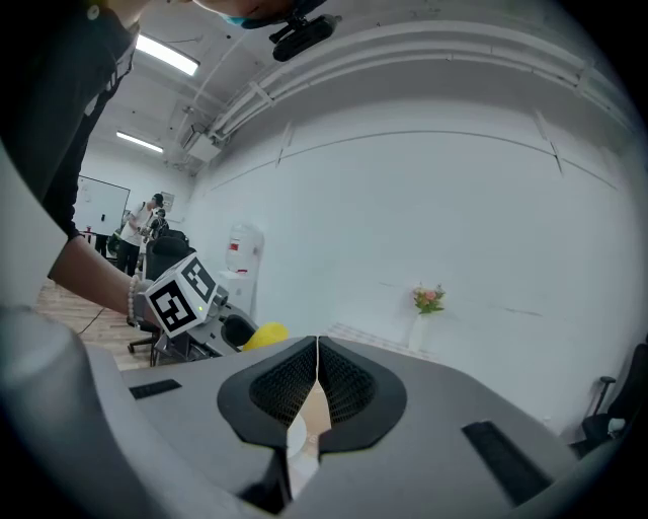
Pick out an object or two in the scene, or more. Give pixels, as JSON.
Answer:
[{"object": "corn cob", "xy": [261, 334]}]

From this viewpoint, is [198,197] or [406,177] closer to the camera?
[406,177]

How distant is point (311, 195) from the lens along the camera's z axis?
1.18 m

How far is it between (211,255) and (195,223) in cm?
141.7

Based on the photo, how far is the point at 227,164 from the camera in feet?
7.49

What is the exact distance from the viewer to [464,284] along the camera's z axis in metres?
0.62

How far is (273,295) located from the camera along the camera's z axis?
4.103ft

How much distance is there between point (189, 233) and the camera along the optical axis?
2.85m

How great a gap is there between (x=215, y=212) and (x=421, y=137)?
2.81m

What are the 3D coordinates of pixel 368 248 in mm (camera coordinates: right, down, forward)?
(273, -60, 911)

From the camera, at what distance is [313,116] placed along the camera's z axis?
1353 mm

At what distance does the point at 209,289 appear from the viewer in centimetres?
18.0

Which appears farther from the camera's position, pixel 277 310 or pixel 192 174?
pixel 192 174

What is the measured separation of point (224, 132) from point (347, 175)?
2.21m

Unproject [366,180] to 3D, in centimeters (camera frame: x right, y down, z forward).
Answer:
(29.4, -53.4, 96.7)

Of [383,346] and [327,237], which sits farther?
[327,237]

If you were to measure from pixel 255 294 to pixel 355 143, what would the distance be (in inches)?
62.49

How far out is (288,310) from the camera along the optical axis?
1153mm
